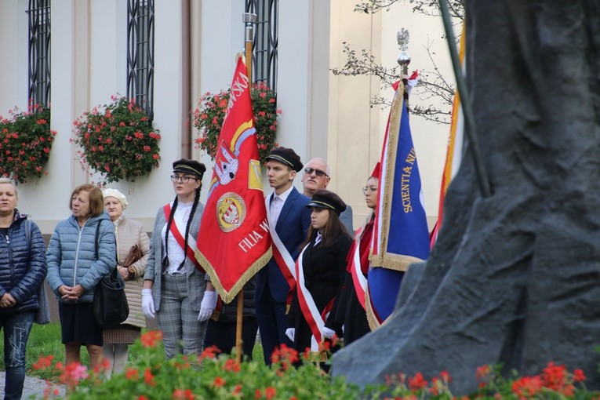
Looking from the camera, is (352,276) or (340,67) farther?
(340,67)

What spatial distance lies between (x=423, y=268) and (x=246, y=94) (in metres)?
8.57

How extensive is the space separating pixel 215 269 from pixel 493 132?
8.31 metres

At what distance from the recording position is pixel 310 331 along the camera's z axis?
579 inches

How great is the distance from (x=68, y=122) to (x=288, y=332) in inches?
711

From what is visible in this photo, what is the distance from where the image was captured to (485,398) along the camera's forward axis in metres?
6.61

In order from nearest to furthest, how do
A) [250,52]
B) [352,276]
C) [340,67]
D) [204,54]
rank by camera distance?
1. [352,276]
2. [250,52]
3. [340,67]
4. [204,54]

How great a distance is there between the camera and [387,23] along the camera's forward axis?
23.6 m

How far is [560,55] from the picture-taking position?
7.27m

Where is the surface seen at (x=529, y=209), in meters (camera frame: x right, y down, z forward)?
(0.75, 0.03, 7.32)

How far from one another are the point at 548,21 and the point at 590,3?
0.48ft

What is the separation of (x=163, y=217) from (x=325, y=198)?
95.3 inches

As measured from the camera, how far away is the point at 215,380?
6.61 meters

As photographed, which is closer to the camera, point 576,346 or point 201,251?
point 576,346

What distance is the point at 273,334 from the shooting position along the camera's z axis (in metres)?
15.5

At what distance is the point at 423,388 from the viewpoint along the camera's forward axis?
677cm

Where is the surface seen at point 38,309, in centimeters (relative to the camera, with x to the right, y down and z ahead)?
(-192, 80, 1642)

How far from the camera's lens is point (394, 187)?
1368 centimetres

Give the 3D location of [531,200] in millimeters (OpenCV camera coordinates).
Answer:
(758, 1, 7320)

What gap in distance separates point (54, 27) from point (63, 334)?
17.3 meters

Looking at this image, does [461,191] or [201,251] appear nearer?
[461,191]

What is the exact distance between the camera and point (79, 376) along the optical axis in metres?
6.86

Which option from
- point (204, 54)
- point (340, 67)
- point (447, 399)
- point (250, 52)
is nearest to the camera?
point (447, 399)
